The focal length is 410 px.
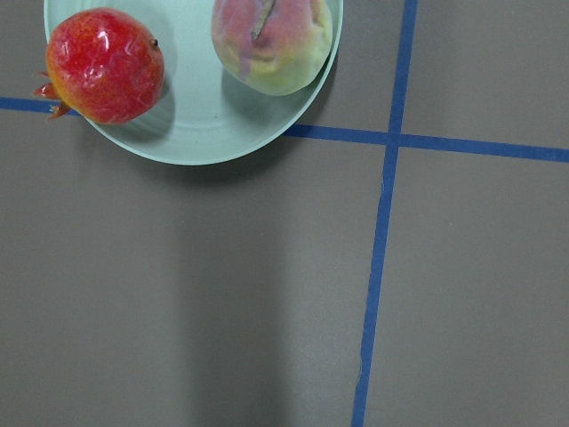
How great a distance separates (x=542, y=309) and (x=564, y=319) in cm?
1.9

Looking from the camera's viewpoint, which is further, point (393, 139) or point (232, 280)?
point (232, 280)

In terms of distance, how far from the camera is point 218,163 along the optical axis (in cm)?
34.4

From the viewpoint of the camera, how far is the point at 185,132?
0.33 m

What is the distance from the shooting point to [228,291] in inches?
13.91

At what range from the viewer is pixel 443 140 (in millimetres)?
327

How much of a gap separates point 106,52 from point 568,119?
34.2 cm

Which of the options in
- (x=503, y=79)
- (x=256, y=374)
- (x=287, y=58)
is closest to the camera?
(x=287, y=58)

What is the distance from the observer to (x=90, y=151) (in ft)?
1.16

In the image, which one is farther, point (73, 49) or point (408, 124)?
point (408, 124)

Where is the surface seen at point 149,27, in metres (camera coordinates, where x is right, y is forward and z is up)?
(-0.110, 0.334, 0.151)

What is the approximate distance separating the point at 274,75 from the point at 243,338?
21.9 cm

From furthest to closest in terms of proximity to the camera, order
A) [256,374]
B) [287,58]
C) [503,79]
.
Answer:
[256,374] > [503,79] > [287,58]

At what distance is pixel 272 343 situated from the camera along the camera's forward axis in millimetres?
354

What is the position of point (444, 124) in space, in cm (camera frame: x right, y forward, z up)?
(12.7, 32.6, 6.9)

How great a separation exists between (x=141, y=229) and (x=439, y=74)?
0.28 meters

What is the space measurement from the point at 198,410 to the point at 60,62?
0.983ft

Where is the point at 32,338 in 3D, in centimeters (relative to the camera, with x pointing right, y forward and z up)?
(-23.0, 37.3, -11.5)

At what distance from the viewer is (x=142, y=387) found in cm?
36.7

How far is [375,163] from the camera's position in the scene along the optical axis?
333 mm

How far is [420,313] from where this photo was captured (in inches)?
13.42

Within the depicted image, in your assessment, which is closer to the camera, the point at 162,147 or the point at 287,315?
the point at 162,147

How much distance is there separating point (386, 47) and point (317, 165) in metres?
0.11
